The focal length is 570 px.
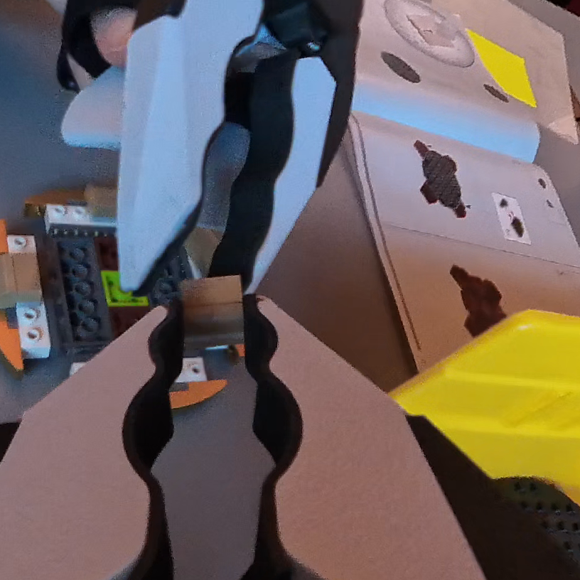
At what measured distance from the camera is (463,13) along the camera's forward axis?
1.921 ft

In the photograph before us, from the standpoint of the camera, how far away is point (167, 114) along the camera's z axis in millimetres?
141

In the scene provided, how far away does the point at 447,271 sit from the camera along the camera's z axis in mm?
336

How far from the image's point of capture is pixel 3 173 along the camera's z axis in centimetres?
23.3

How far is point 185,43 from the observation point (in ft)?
0.470

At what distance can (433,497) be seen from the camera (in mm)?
81

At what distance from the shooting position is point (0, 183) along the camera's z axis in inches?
9.01

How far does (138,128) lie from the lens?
0.140m
